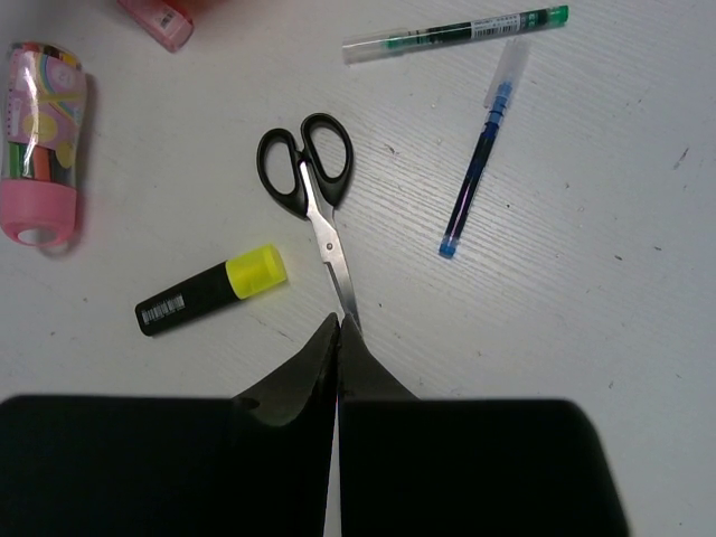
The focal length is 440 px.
Euclidean distance to the scissors from fingertips - 154 mm
